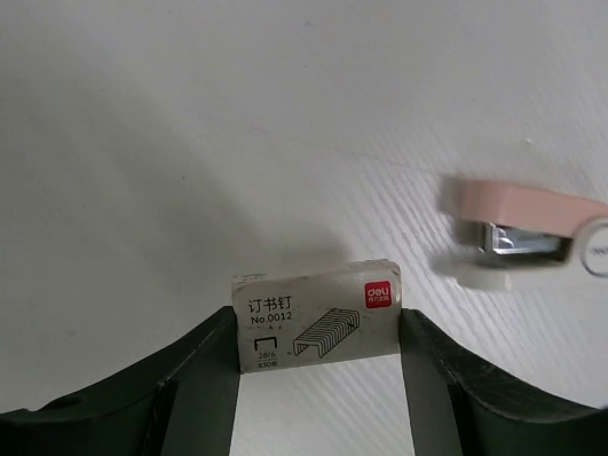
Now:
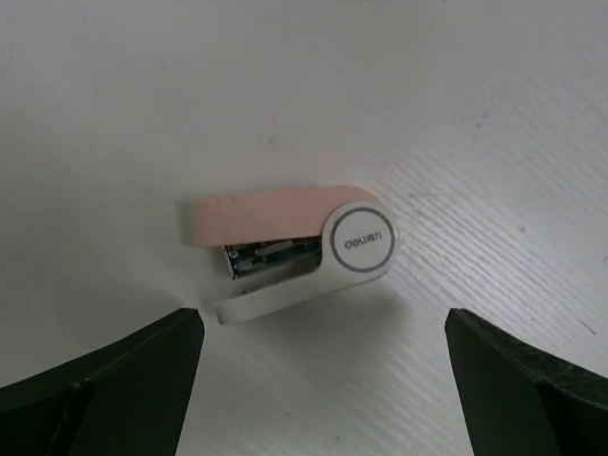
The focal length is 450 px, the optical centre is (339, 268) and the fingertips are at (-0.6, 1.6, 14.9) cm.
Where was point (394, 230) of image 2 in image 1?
out of view
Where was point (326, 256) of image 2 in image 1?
[574, 256]
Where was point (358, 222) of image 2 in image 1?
[606, 236]
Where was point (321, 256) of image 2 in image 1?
[568, 254]
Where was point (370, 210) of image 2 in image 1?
out of view
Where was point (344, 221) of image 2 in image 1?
[596, 232]
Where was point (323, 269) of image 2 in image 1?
[570, 266]
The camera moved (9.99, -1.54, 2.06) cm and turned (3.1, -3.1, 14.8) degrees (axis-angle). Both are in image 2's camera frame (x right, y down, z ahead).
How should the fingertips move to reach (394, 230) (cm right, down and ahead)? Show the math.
In image 1: out of view, so can't triangulate
Estimated depth ≈ 14.7 cm
Right of the camera = (x - centre x) · depth / focal length = (394 - 339) · 14.7 / 450 = 1.8 cm
Down from the camera = (y - centre y) · depth / focal length = (230 - 268) · 14.7 / 450 = -1.2 cm
Offset = (right, down, depth) - fingertips = (1.8, -1.2, 14.7) - (-0.6, 1.6, 14.9) = (2.4, -2.8, -0.2) cm
Between the fingers? no
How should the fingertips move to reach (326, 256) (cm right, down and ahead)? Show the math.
In image 1: (574, 256)
Lens distortion: small
Corrected for the turn = (574, 256) rotated by (-3.1, 3.1, -14.8) degrees = (597, 216)
Parallax in x = 597 - 326 = 271 px
Pixels from centre = 597 - 339 = 258 px
Depth = (focal length · move right - pixels from centre · move ahead) / parallax = (450 · 9.99 - 258 · 2.06) / 271 = (4495.5 - 531.48) / 271 = 3964.02 / 271 = 14.6 cm
Right of the camera = (x - centre x) · depth / focal length = (326 - 339) · 14.6 / 450 = -0.4 cm
Down from the camera = (y - centre y) · depth / focal length = (256 - 268) · 14.6 / 450 = -0.4 cm
Offset = (right, down, depth) - fingertips = (-0.4, -0.4, 14.6) - (-0.6, 1.6, 14.9) = (0.2, -2.0, -0.3) cm
Between the fingers? maybe
